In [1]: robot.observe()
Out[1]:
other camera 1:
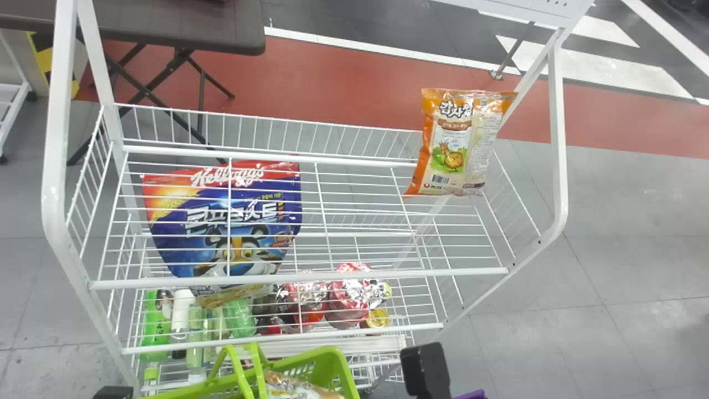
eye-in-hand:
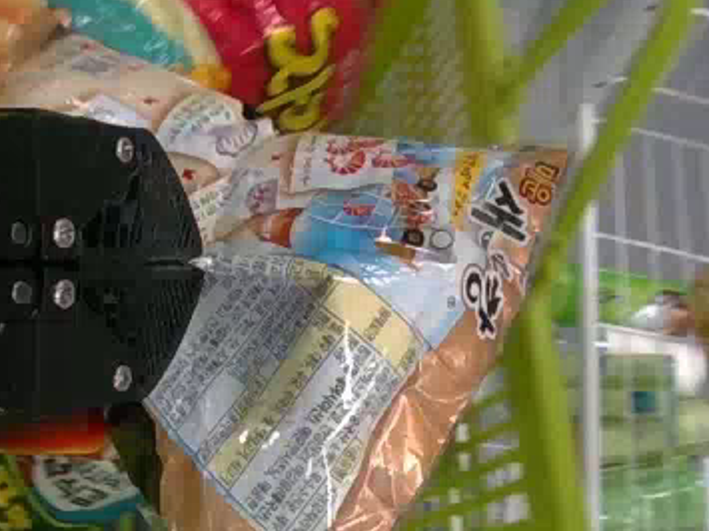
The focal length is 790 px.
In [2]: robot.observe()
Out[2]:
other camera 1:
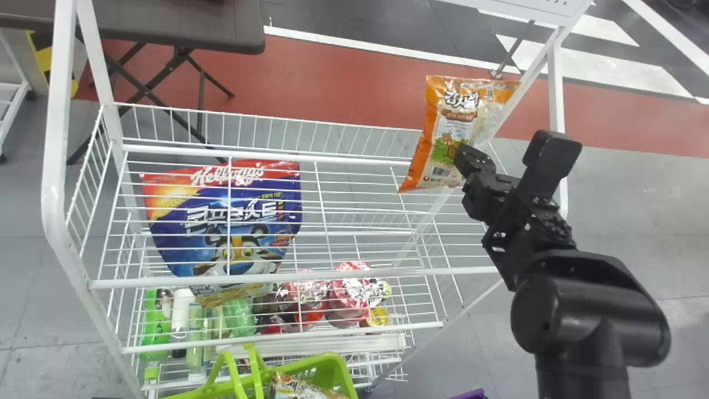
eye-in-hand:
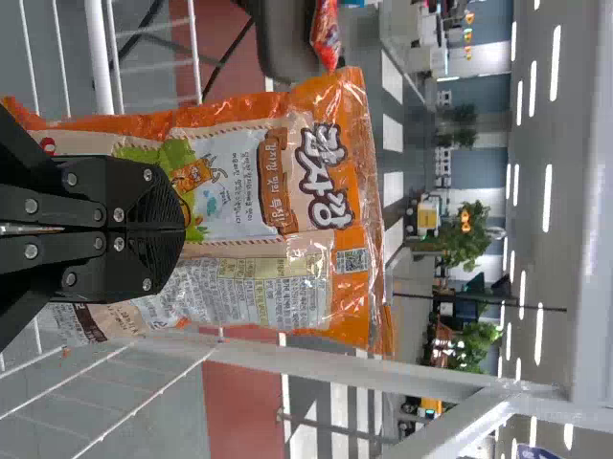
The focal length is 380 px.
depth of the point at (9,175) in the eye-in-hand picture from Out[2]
Approximately 107 mm

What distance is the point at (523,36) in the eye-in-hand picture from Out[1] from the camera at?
Approximately 1547 mm

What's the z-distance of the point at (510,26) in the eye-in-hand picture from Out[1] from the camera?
Approximately 1551 mm

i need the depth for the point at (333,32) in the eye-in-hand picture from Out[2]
Approximately 1168 mm

